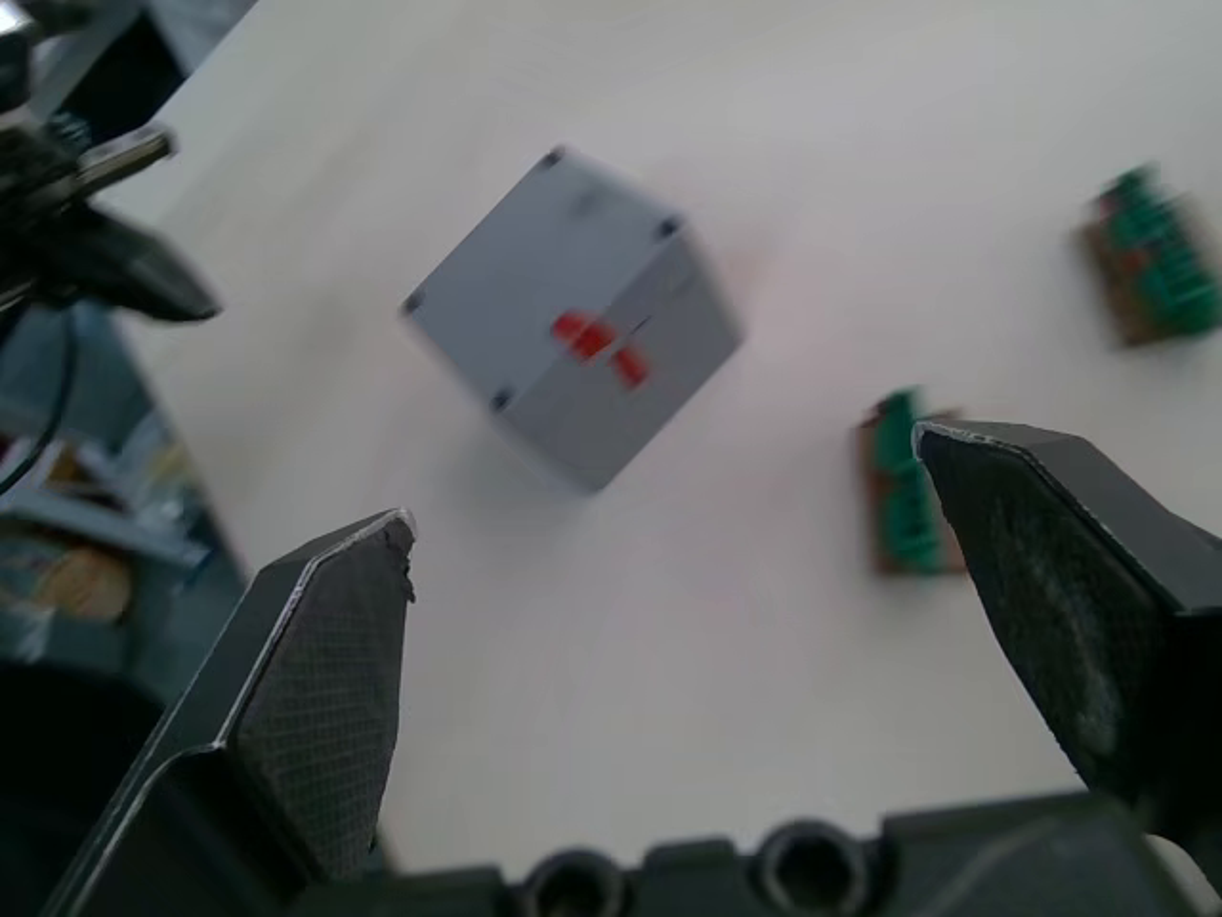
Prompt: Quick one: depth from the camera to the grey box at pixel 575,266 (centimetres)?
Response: about 21.1 cm

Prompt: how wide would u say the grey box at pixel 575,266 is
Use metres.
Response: about 0.086 m

